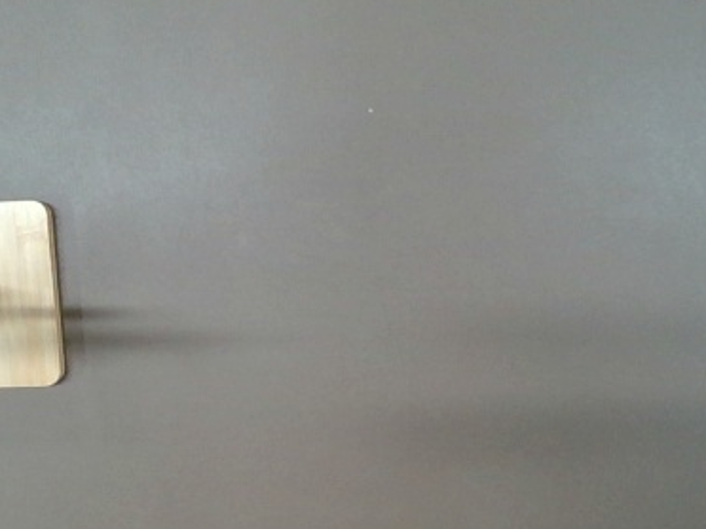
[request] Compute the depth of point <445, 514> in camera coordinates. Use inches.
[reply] 25.2
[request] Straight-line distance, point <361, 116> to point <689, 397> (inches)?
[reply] 14.6
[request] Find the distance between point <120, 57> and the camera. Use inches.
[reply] 24.2
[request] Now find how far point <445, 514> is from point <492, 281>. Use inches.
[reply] 8.3
